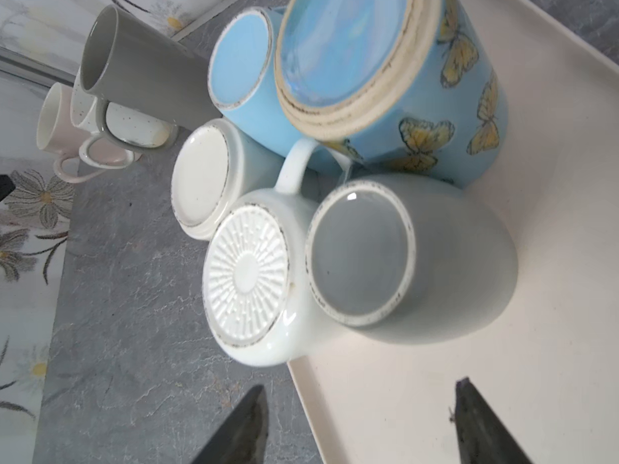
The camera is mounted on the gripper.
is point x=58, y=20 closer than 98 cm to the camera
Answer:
yes
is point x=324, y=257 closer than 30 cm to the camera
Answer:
yes
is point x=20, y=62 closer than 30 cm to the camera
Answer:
no
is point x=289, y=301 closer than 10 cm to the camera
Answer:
no
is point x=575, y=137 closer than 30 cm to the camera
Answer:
yes
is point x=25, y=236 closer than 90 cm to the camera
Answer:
yes
